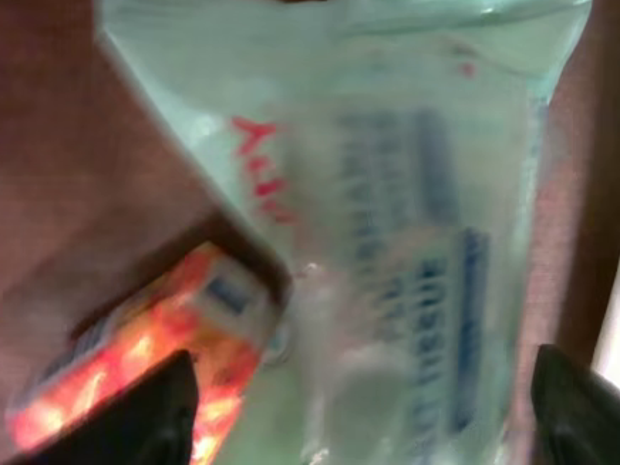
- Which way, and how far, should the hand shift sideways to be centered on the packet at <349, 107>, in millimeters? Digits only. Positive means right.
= -3
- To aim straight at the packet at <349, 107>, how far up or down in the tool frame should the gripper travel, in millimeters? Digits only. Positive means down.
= -48
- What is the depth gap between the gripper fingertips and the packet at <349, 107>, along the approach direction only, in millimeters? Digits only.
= 29
